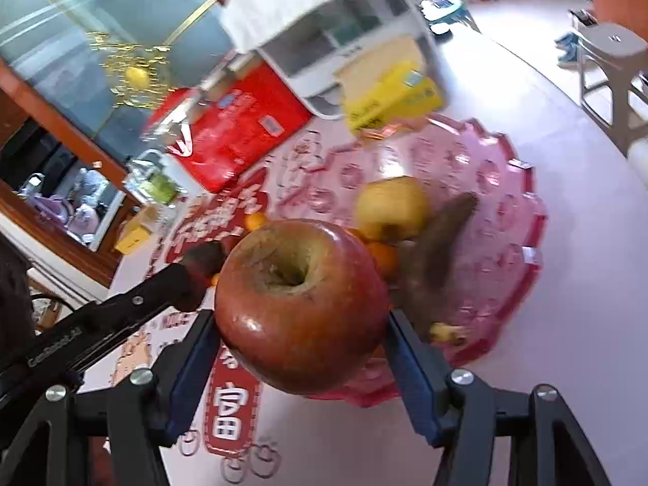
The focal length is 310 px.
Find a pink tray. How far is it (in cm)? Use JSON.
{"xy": [497, 262], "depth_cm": 19.2}
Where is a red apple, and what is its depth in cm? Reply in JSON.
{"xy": [300, 299], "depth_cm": 9.4}
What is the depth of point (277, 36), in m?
0.418
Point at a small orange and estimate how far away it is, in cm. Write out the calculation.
Location: (386, 259)
Opposite edges: (378, 241), (395, 274)
Size in the image = √((395 - 378)² + (274 - 241)²) = 37 px
Actual size ≈ 3.3 cm
Distance from the camera = focal length · actual size / size in the image = 310 · 3.3 / 37 = 27.6 cm
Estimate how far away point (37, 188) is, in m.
1.296
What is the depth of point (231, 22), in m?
0.388
